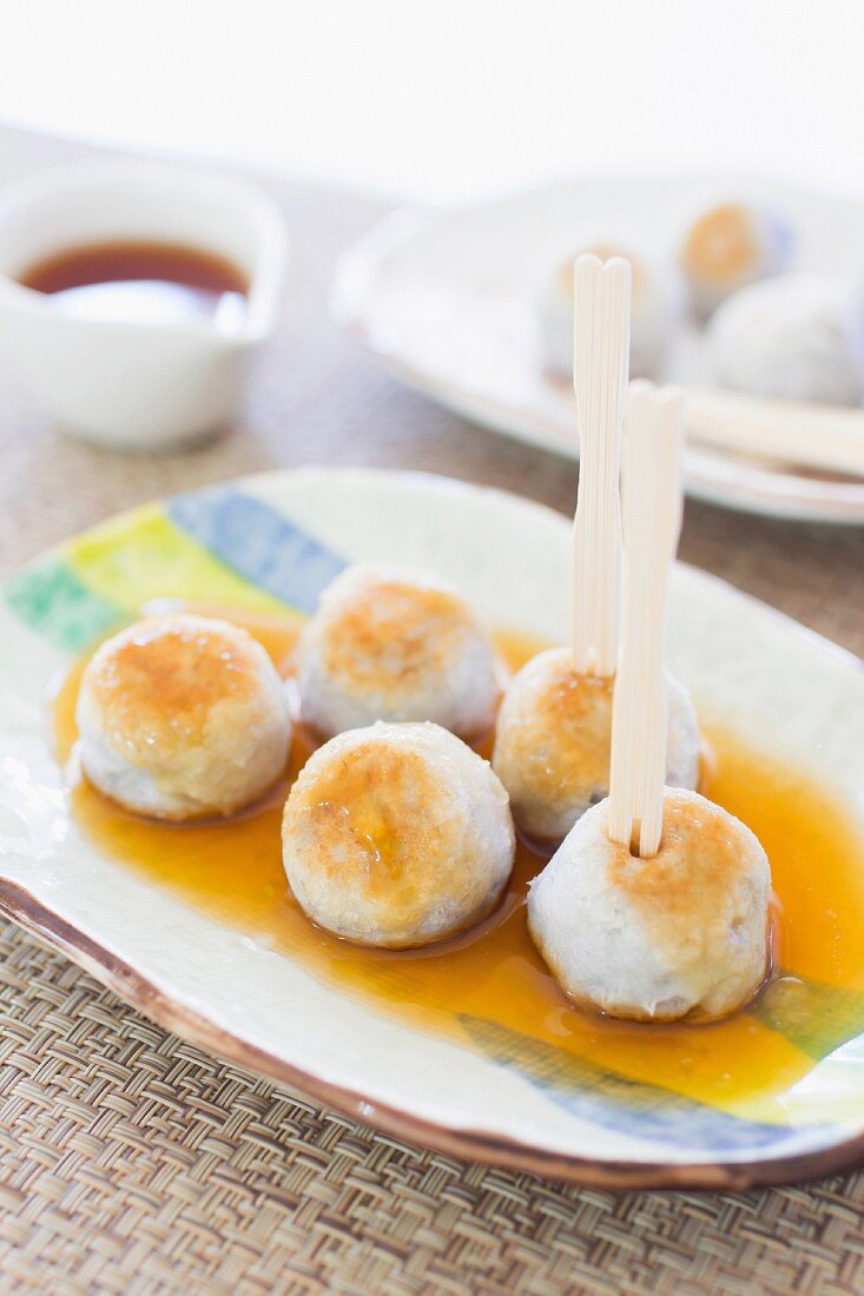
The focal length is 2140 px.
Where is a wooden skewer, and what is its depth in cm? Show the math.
Location: (644, 616)
Opposite edges: (635, 853), (652, 387)
Apparent span = √((652 - 635)² + (853 - 387)²) = 466 px
Real span ≈ 6.4 cm
Distance from the camera = focal length · real span / apparent span = 2140 · 6.4 / 466 = 29.4 cm
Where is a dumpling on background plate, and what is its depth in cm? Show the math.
Location: (644, 316)
Opposite edges: (539, 303), (681, 311)
Apparent span = √((681 - 539)² + (311 - 303)²) = 142 px
Real span ≈ 3.1 cm
Distance from the camera = focal length · real span / apparent span = 2140 · 3.1 / 142 = 46.7 cm
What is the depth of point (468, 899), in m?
0.330
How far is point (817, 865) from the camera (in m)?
0.344
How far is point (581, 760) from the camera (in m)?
0.344
